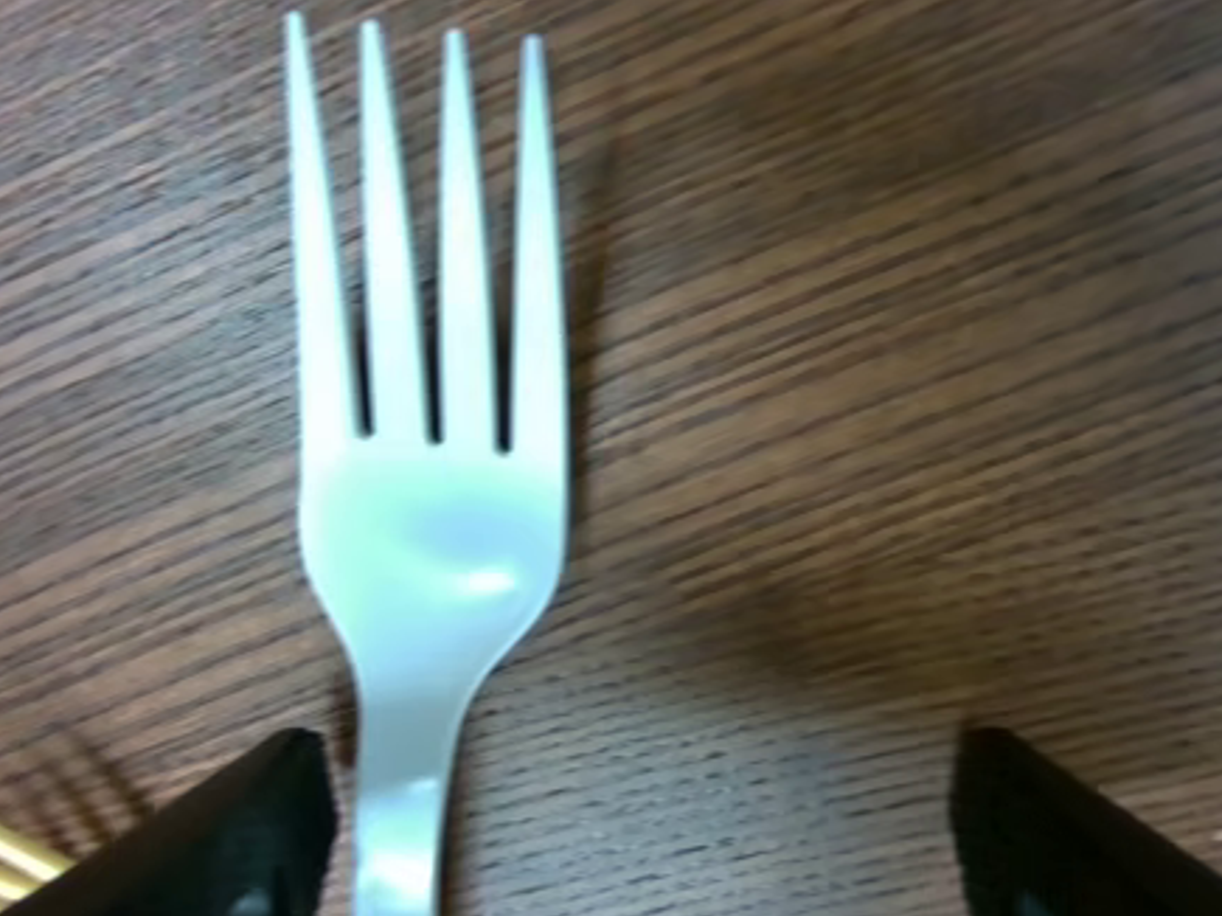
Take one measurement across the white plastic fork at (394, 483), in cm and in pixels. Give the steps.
True size: about 2.8 cm
Opposite edges: (300, 486), (567, 479)
Size in pixels = sqrt((567 - 300)^2 + (486 - 479)^2) = 267 px
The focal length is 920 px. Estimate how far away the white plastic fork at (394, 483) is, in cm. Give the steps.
Distance = focal length * true size / size in pixels = 920 * 2.8 / 267 = 9.6 cm
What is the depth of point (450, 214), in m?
0.088
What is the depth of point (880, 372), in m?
0.089
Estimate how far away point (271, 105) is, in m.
0.088
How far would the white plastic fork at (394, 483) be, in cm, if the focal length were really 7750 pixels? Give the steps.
Distance = focal length * true size / size in pixels = 7750 * 2.8 / 267 = 81.3 cm
